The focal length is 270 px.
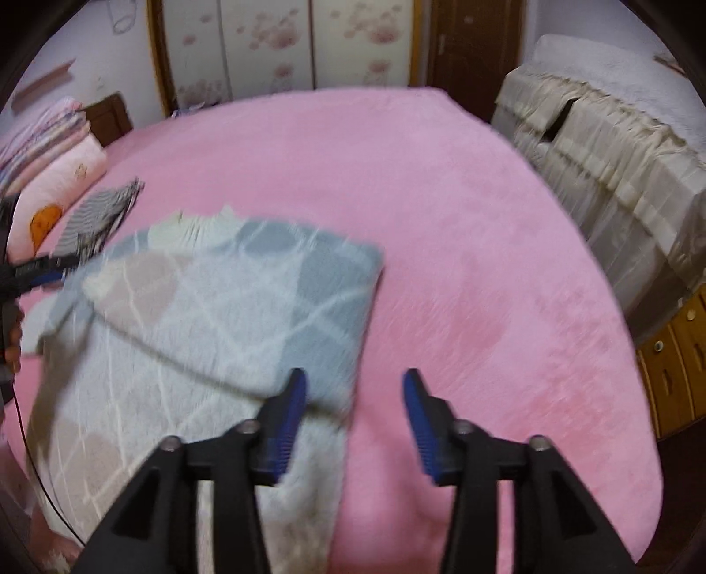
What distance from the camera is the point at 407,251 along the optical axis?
281 millimetres

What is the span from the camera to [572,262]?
0.908 feet

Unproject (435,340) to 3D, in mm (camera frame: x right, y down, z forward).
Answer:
(69, 30, 222)

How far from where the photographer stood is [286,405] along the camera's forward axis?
9.1 cm

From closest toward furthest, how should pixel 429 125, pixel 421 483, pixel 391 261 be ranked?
pixel 421 483 → pixel 391 261 → pixel 429 125

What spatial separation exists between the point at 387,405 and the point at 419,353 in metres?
0.051

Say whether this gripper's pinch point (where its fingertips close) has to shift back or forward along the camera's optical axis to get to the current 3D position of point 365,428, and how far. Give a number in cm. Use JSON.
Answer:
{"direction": "forward", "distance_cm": 5.6}

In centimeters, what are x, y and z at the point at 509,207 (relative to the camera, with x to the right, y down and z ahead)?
(23.1, -14.5, 33.5)

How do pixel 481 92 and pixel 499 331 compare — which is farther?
pixel 481 92

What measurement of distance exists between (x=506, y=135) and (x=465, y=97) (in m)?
1.272

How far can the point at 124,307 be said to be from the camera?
234 mm

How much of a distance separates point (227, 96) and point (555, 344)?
2483 millimetres

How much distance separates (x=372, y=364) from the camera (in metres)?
0.214

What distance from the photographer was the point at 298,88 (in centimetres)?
151.5

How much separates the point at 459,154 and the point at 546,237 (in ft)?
0.819

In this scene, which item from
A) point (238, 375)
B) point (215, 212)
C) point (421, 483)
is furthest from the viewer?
point (215, 212)

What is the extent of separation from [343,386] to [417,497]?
100 mm

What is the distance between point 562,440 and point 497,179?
16.05 inches

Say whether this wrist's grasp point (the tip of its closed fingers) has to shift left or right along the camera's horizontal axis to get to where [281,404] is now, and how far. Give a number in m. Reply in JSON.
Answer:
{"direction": "left", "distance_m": 0.028}

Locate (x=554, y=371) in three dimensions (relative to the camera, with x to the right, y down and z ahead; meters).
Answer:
(0.186, 0.062, 0.195)

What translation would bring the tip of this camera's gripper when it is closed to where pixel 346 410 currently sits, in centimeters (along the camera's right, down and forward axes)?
(-0.7, 3.9, 5.3)

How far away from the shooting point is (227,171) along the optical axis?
0.444 m

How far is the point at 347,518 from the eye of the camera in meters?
0.143

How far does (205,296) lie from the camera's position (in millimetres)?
243

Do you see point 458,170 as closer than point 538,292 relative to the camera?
No

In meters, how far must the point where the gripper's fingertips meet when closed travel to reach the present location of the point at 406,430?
0.085

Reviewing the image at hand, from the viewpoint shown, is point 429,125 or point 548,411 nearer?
point 548,411
